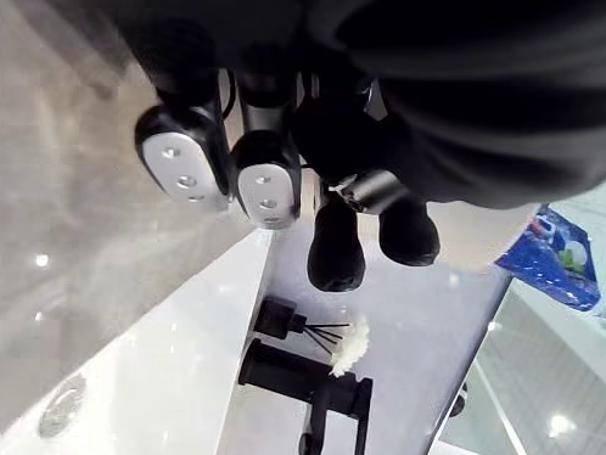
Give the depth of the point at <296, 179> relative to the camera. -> 96 millimetres
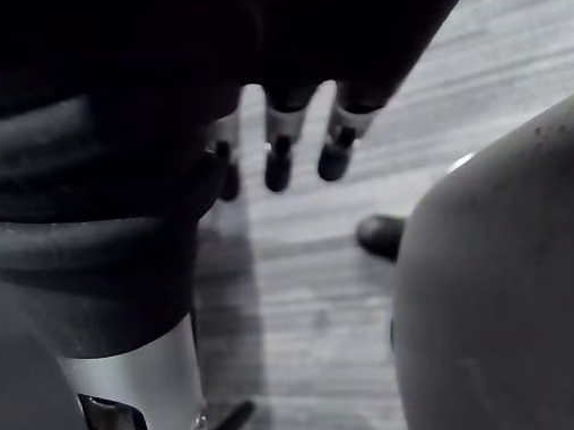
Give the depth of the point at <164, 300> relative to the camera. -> 64 millimetres
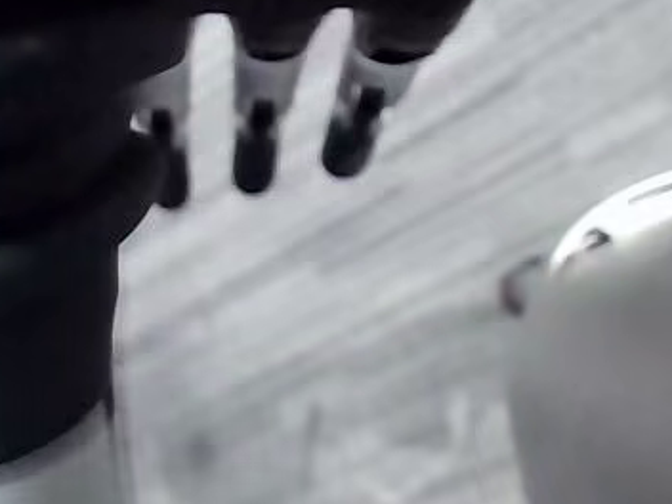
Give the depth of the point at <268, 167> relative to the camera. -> 181 millimetres
